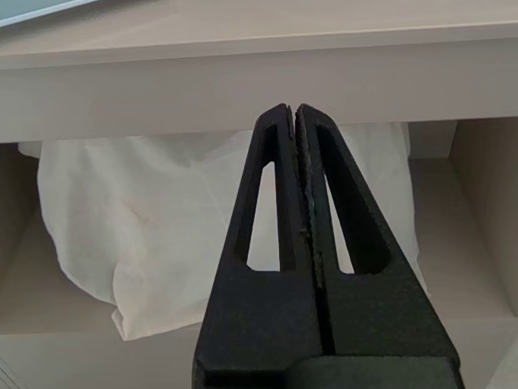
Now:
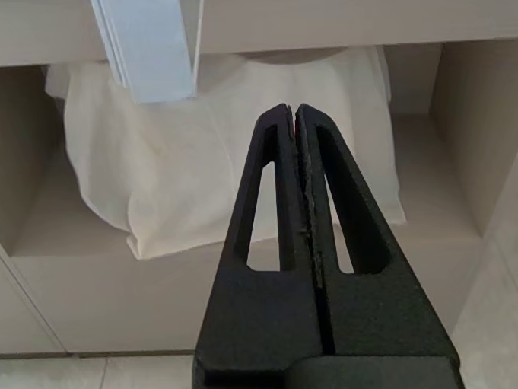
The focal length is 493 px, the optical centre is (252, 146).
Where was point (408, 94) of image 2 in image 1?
[426, 140]
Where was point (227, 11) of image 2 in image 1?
[221, 87]
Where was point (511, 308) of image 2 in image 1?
out of view
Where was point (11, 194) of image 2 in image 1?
out of view
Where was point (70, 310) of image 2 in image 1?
[51, 384]
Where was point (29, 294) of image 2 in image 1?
[4, 368]
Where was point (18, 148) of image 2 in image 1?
out of view
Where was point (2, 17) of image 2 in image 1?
out of view
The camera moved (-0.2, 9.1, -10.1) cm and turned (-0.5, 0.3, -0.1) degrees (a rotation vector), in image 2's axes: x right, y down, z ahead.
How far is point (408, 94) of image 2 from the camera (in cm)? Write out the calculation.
Match in image 1: (426, 140)
Lens distortion: small
Without the rotation = (426, 140) rotated by (0.5, -0.3, 0.1) degrees = (423, 136)
Shift in y = 136 - 94 = 42 px
Pixels from centre = 136 - 146 = -10 px
Depth = (focal length * move down - pixels from centre * move ahead) / shift = (493 * 9.1 - (-10) * (-10.1)) / 42 = (4486.3 - 101) / 42 = 4385.3 / 42 = 104.4 cm
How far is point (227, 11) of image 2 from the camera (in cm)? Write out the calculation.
Match in image 1: (221, 87)
Lens distortion: small
Without the rotation = (221, 87) rotated by (0.5, -0.3, 0.1) degrees = (218, 83)
Shift in y = 83 - 11 = 72 px
Pixels from centre = 83 - 146 = -63 px
Depth = (focal length * move down - pixels from centre * move ahead) / shift = (493 * 9.1 - (-63) * (-10.1)) / 72 = (4486.3 - 636.3) / 72 = 3850 / 72 = 53.5 cm
